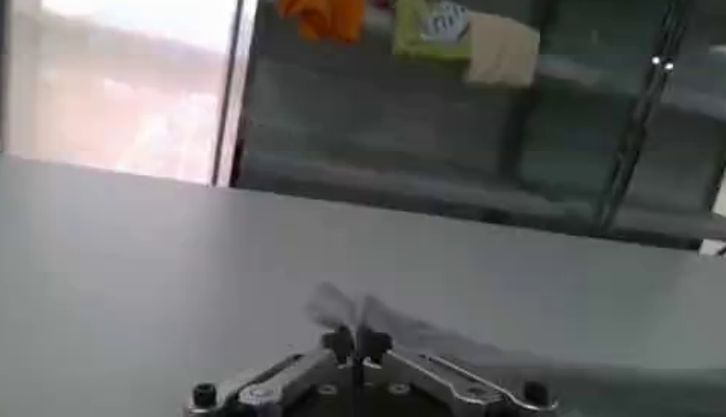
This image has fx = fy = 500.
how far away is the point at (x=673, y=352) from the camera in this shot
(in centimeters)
That's 41.9 cm.
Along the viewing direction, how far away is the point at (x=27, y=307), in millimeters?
I'd say 260 mm.
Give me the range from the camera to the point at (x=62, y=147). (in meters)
The depth is 1.516 m.
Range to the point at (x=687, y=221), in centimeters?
It's about 169.7 cm away.
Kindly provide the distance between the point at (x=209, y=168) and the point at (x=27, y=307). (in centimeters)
Somewhere around 142.6 cm.
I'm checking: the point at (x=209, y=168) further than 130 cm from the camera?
Yes
